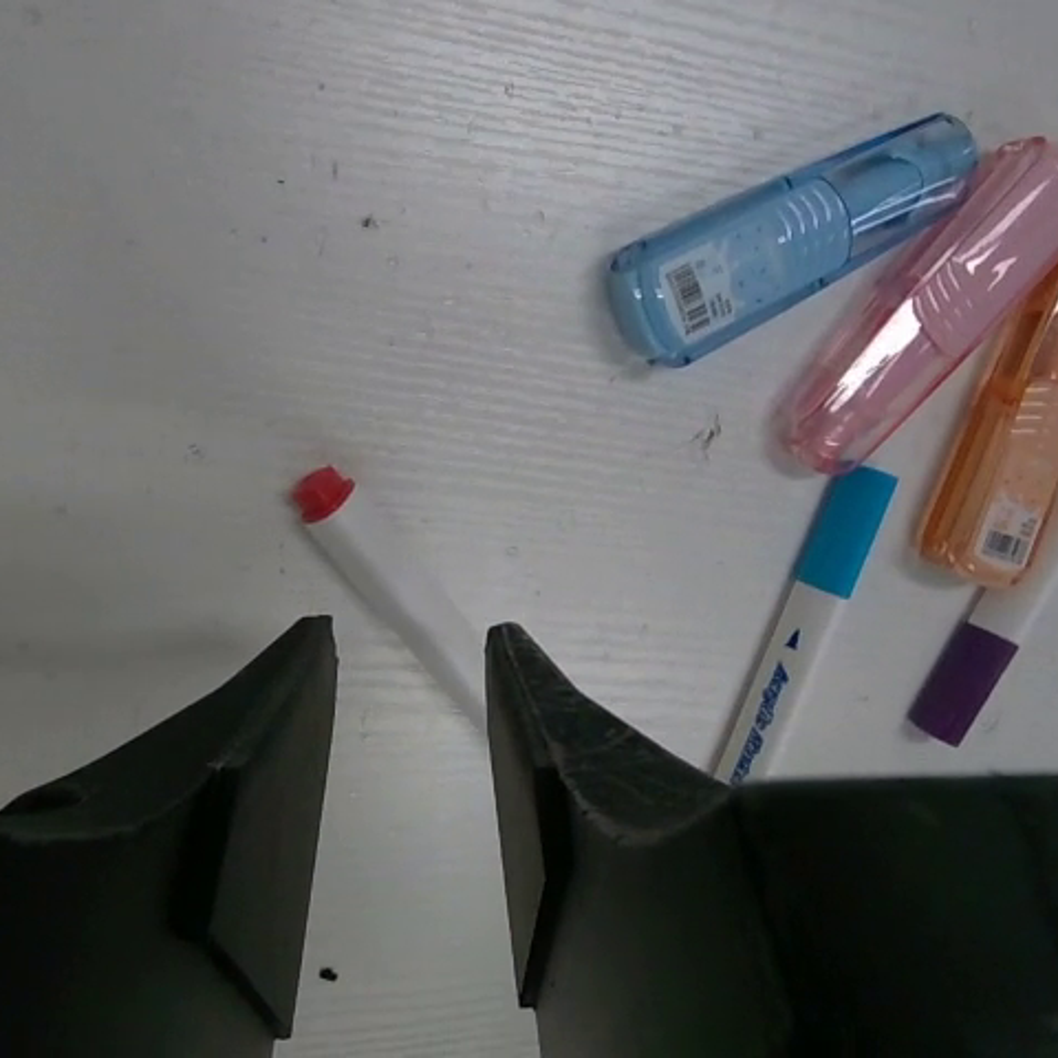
Operator: Jaw opening for the blue marker at 710,276? Give it in centimetres.
Robot: 2.4
Operator: Where along the depth axis is the blue marker at 710,276, counting from the camera? Give it in centimetres.
Robot: 17.1
Operator: From where this photo was taken, how far away is the pink marker at 931,309? Give it in centimetres.
Robot: 18.5
